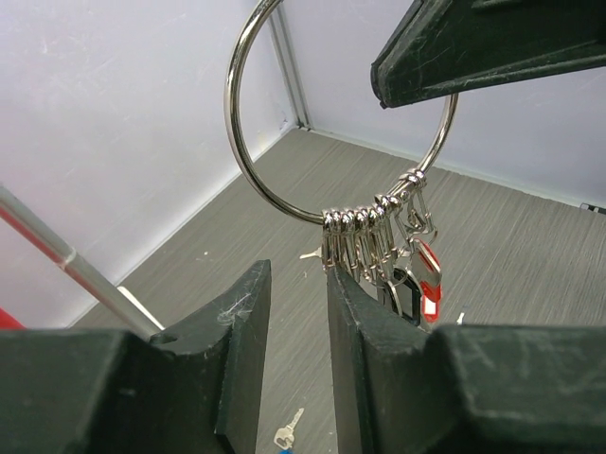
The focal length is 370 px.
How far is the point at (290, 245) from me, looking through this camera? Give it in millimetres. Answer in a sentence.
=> The point at (290, 245) sits 670mm from the camera.
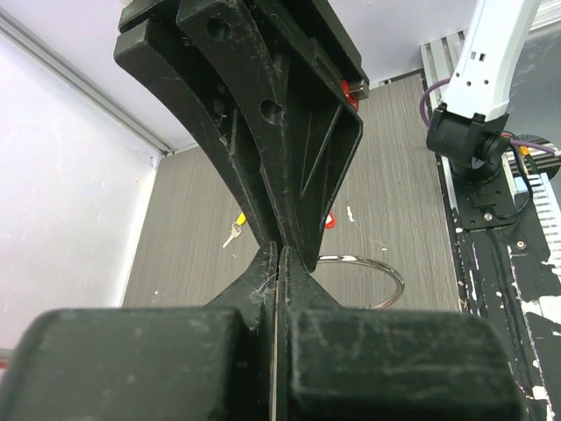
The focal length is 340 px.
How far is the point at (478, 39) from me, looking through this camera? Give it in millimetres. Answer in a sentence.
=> The point at (478, 39) sits 371mm from the camera.
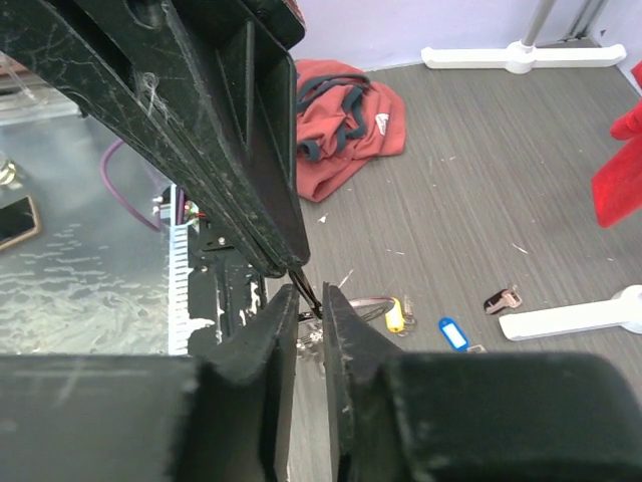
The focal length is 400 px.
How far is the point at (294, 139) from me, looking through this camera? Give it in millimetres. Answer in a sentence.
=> The point at (294, 139) sits 137mm from the camera.
